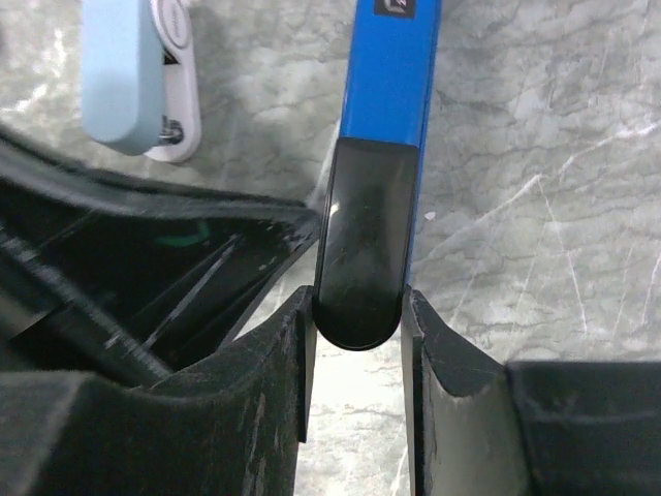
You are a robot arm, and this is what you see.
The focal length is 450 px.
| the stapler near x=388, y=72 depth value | 5.3 inches |
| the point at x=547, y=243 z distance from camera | 6.9 inches |
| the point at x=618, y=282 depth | 6.8 inches |
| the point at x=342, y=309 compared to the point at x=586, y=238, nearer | the point at x=342, y=309 |
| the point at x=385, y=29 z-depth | 5.3 inches |
